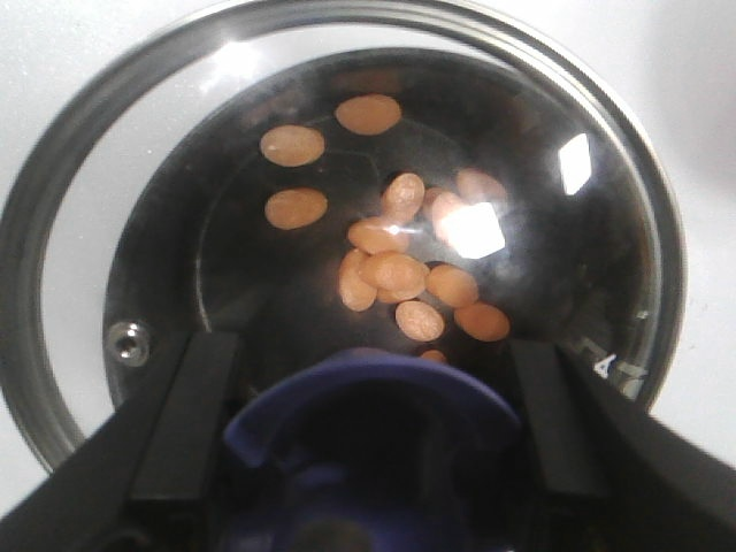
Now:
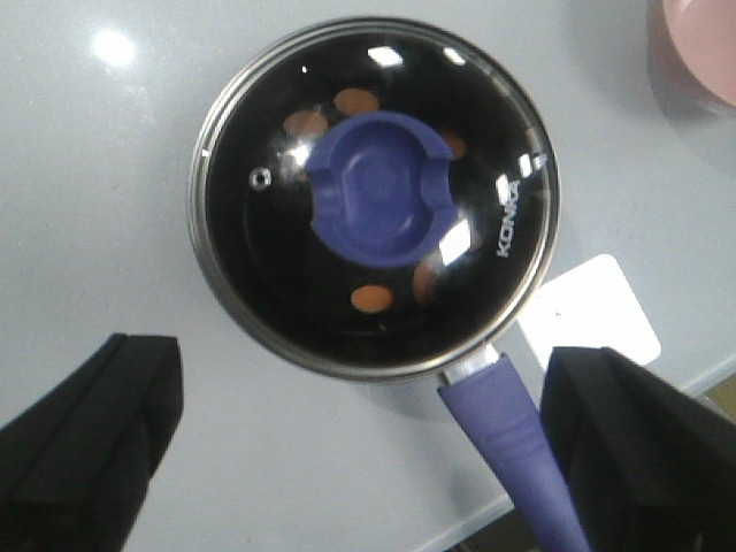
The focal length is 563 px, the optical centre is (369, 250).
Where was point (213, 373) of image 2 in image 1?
hidden
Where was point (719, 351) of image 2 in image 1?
out of view
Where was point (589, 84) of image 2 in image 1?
[672, 141]
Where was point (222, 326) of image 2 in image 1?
hidden
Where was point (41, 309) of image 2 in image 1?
out of view
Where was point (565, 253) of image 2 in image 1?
hidden
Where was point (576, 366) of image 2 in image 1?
on the gripper
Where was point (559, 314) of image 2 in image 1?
hidden
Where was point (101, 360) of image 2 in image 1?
on the gripper
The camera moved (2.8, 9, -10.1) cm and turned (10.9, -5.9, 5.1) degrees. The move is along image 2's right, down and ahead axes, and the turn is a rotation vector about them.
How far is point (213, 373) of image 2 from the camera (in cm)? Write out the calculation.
In image 1: hidden, so can't triangulate
Depth by eye ≈ 34.5 cm
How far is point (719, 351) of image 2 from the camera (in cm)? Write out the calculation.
In image 1: out of view, so can't triangulate
Depth by eye ≈ 35.8 cm
